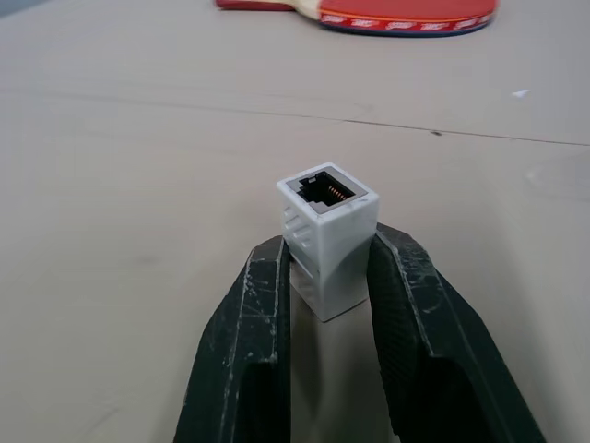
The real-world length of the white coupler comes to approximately 3.9 cm.
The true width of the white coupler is 2.1 cm.
